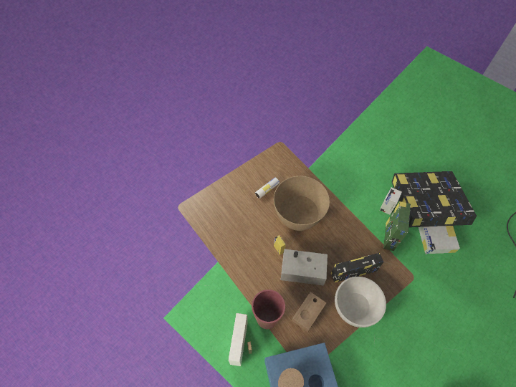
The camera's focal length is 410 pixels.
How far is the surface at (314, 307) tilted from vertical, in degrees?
90°

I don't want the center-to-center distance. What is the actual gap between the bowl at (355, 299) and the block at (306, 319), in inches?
0.7 inches

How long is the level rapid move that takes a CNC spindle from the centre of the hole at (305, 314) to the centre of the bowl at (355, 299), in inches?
4.9 inches

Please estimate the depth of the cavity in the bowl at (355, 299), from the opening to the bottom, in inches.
1.7 inches

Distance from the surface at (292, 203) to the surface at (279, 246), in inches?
5.9 inches

